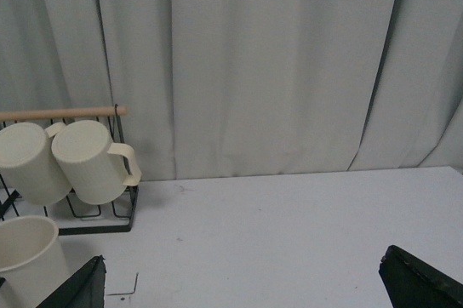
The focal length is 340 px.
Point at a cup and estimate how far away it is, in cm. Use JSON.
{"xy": [85, 151], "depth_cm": 42.0}
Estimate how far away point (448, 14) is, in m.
0.480
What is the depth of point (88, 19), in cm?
46.2
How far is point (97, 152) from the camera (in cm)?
41.9
